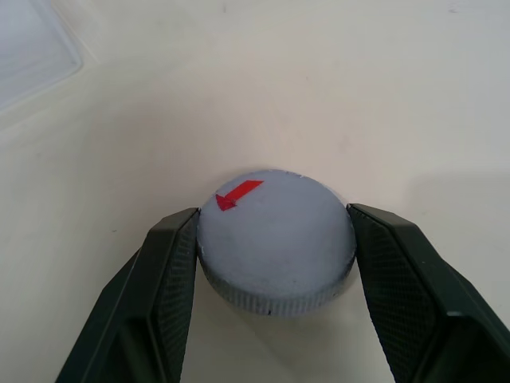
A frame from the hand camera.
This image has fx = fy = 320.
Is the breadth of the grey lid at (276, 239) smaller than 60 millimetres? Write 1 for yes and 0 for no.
1
